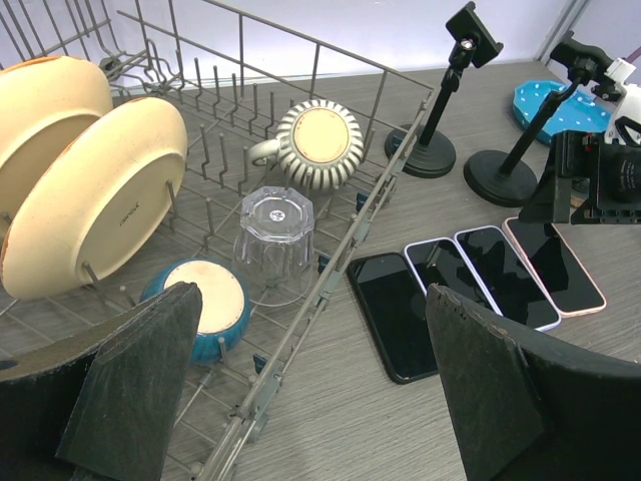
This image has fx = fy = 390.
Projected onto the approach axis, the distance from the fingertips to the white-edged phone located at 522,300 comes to 160 mm.
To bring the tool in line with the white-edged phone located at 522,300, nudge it right.
